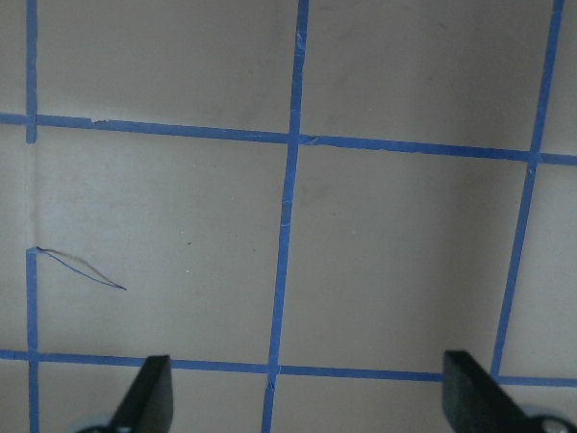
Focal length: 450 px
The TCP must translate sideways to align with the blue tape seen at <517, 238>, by two hundred thirty-seven millimetres to the right.
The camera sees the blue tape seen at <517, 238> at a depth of four hundred fifty-three millimetres.
